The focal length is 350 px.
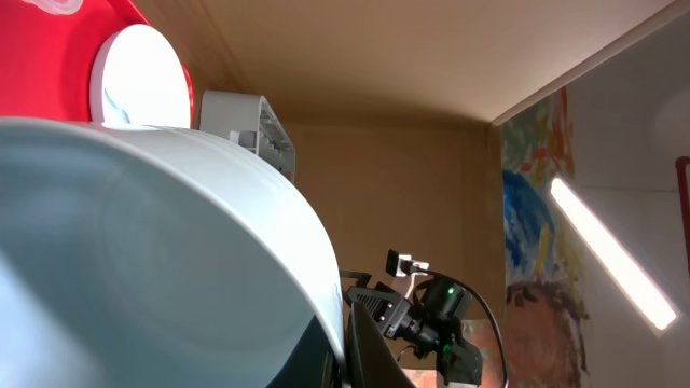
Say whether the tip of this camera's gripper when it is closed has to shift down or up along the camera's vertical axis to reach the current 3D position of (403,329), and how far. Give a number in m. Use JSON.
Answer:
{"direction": "down", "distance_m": 0.177}

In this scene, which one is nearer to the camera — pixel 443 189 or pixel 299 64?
pixel 299 64

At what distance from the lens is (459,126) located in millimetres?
1050

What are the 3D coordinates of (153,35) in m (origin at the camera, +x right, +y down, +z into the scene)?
(-0.228, -0.190, 0.411)

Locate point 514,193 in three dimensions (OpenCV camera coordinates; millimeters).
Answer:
(862, -9, 1778)

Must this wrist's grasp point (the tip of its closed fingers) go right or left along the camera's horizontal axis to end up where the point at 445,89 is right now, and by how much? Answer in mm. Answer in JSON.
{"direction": "right", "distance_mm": 244}

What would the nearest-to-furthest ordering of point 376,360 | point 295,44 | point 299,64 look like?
point 376,360 → point 295,44 → point 299,64

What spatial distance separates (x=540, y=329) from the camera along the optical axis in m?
1.726

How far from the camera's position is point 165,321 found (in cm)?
13.9

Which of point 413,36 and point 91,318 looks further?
point 413,36

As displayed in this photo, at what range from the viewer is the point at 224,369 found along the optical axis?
13.3 cm

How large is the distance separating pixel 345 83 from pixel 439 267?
0.585 m

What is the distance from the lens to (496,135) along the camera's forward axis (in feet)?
3.452

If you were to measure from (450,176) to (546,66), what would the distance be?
1.316 ft

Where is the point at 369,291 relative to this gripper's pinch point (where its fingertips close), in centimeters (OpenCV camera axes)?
(3.5, 10.6, 41.2)

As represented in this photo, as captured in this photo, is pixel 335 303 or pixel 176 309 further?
pixel 176 309

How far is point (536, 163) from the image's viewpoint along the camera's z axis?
1781mm

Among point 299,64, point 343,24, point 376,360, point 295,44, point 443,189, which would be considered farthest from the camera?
point 443,189

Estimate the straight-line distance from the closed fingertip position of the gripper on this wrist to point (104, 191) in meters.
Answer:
0.091

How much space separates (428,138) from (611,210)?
129.7cm

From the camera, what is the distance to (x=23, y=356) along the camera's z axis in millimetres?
110

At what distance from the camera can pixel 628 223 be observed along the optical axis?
1721mm

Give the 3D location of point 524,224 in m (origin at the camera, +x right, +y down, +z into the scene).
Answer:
(0.906, 0.150, 1.765)

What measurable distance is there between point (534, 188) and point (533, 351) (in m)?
0.817

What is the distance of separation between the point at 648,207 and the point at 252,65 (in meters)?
1.979

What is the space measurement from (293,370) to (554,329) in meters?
2.063

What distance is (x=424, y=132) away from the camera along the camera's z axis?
106.5 centimetres
